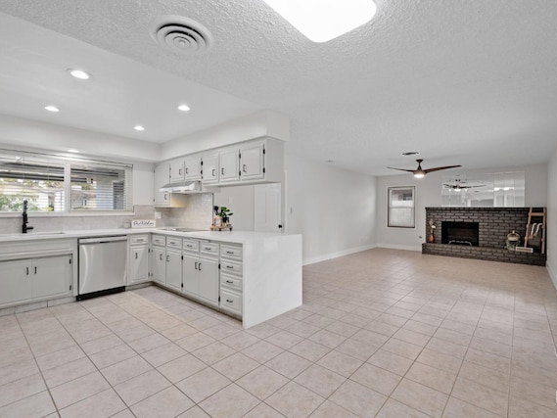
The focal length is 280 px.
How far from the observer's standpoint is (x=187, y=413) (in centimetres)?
177

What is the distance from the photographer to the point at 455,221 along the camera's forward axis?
322 inches

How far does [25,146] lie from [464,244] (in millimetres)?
9966

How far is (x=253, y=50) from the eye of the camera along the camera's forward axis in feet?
6.91

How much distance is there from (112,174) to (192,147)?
5.50ft

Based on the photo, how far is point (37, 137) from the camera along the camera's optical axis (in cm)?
383

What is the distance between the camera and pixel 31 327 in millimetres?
3035

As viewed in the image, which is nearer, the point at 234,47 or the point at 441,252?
the point at 234,47

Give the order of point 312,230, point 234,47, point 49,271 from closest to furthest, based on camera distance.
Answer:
point 234,47 < point 49,271 < point 312,230

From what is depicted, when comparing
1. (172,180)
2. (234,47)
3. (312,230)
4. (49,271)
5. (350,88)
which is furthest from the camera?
(312,230)

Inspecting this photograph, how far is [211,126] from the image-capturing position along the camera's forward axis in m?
4.06

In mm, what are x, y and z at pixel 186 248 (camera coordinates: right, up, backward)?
(-1256, -534, -3867)

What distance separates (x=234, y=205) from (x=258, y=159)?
4.79 feet

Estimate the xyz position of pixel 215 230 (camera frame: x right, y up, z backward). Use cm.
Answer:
(-96, -33, -432)

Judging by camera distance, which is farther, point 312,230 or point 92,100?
point 312,230

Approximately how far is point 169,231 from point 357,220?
5831 mm

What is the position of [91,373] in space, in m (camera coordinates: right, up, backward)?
(-1.45, -1.27, -2.20)

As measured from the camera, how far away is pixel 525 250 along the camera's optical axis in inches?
267

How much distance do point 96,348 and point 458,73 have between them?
4.02 meters

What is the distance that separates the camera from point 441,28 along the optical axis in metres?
1.81

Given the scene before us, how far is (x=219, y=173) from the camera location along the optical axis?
4.02m

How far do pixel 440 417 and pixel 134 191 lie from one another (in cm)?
522

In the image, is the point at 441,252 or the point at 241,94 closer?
the point at 241,94
